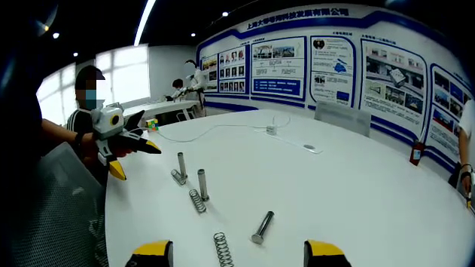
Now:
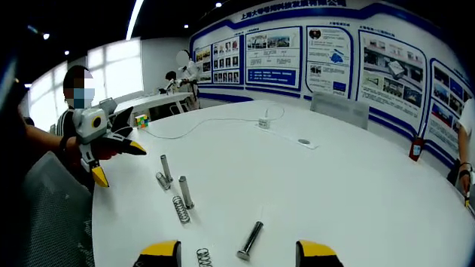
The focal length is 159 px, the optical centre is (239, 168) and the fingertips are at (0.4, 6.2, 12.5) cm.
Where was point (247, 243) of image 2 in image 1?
[260, 228]
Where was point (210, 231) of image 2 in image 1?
[224, 221]
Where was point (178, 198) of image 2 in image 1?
[194, 191]
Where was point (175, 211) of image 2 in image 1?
[191, 203]
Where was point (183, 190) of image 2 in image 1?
[201, 183]
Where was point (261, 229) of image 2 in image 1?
[272, 217]
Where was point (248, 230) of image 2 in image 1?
[260, 218]
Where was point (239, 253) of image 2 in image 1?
[253, 236]
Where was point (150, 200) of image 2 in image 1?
[166, 193]
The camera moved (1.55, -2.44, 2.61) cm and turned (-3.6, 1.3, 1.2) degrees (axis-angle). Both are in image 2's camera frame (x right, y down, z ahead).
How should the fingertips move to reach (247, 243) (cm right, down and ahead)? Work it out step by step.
Match in image 1: (260, 228)
Lens distortion: too large to triangulate
Depth by eye ≈ 18.3 cm
Right of the camera ≈ 1.0 cm
Down from the camera ≈ 9.4 cm
From the fingertips = (right, down, depth) - fingertips = (1.0, 9.4, 18.3) - (0.4, 6.2, 12.5) = (0.6, 3.2, 5.8) cm
Between the fingers? no
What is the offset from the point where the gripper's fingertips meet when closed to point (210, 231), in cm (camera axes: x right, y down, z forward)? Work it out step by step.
Match in image 1: (224, 221)
Lens distortion: too large to triangulate
Depth by eye ≈ 20.7 cm
Right of the camera ≈ -4.1 cm
Down from the camera ≈ 8.9 cm
From the fingertips = (right, down, depth) - fingertips = (-4.1, 8.9, 20.7) - (0.4, 6.2, 12.5) = (-4.5, 2.7, 8.2) cm
Between the fingers? no
